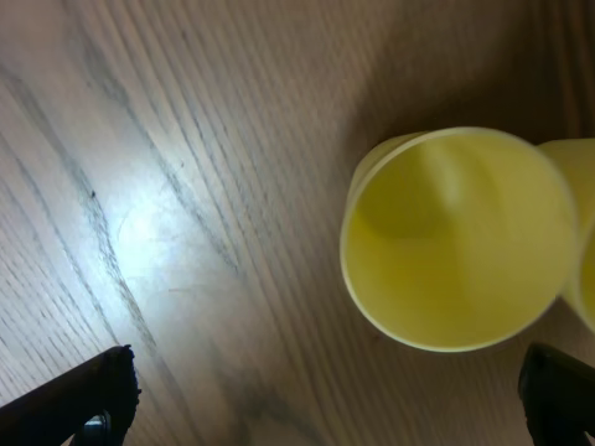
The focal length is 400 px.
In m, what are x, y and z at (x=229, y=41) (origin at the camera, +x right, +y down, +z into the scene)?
(-0.031, -0.085, 0.190)

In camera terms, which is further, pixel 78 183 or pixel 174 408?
pixel 174 408

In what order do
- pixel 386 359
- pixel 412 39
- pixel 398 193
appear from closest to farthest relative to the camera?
pixel 412 39 < pixel 398 193 < pixel 386 359

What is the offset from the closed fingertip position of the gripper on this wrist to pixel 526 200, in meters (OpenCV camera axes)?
(0.080, -0.042, 0.049)

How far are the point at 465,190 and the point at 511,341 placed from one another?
101 mm

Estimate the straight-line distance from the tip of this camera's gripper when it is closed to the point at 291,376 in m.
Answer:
0.160

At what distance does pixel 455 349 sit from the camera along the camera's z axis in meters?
0.139

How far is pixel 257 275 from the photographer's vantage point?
0.225m

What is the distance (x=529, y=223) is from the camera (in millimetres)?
144

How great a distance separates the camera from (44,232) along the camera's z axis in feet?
0.731

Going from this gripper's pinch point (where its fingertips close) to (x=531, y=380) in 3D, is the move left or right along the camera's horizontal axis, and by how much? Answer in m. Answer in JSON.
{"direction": "right", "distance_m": 0.045}

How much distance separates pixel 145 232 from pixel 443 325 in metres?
0.157

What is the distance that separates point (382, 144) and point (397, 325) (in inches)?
3.60

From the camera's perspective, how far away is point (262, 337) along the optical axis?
0.237 metres

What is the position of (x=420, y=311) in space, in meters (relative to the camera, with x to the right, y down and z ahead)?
(0.048, 0.035, 0.154)

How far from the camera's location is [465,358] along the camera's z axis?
23.6 cm

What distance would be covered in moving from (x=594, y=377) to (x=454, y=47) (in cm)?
16.2

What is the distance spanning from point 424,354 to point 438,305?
9.2cm

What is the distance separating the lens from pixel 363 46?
0.618ft

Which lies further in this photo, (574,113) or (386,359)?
(386,359)

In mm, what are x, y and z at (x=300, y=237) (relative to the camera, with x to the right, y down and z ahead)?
(2, 8, 218)

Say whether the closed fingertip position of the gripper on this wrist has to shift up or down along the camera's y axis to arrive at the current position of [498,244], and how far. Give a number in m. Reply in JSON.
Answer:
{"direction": "up", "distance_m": 0.025}

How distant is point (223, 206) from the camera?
214 millimetres

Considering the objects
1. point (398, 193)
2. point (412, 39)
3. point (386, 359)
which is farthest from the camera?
point (386, 359)

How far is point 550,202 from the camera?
5.04 inches

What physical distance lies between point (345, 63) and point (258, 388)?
0.630ft

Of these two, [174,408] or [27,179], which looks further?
[174,408]
